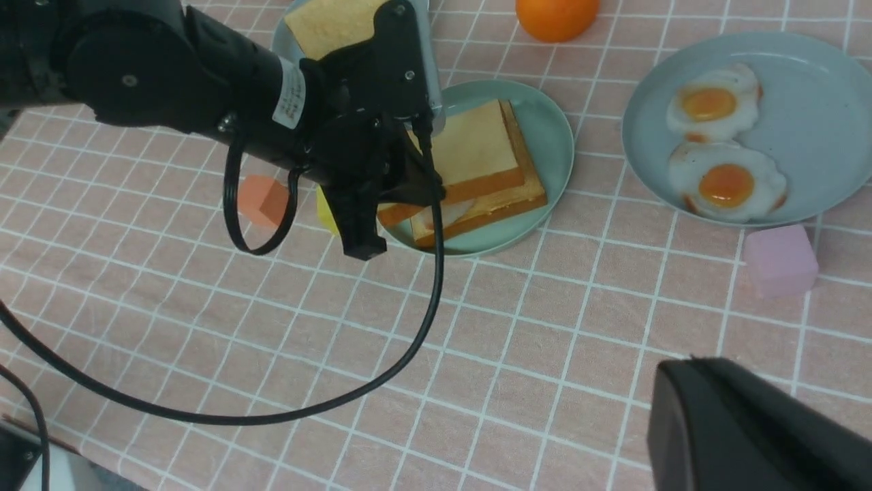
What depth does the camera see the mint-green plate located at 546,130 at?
around 0.548 m
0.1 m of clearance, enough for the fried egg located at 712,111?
yes
